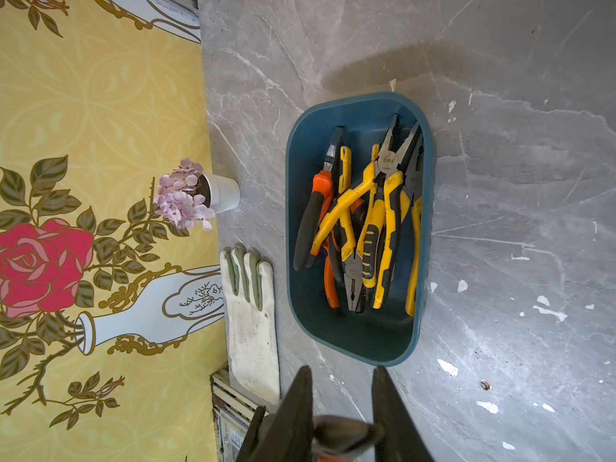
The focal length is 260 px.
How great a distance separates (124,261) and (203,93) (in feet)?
1.072

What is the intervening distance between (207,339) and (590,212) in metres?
0.650

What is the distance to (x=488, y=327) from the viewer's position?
0.787ft

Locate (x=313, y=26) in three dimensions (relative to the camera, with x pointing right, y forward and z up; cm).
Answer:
(0.9, 33.6, 24.5)

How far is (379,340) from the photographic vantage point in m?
0.269

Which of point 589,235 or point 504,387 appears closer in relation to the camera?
point 589,235

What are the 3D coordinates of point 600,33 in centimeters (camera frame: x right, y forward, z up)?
(21.9, 17.2, 13.9)

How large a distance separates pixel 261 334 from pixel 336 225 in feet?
0.876

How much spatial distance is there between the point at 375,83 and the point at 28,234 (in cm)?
49.5

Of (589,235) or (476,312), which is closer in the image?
(589,235)

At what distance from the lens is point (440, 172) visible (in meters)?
0.254

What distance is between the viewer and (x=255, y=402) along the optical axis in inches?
20.12

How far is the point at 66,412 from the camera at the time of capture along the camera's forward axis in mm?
443

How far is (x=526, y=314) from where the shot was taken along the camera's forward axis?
218mm

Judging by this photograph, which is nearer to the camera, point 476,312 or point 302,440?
point 302,440

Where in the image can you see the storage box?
(359, 348)

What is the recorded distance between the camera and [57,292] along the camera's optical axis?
0.423 metres

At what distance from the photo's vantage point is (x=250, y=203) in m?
0.457
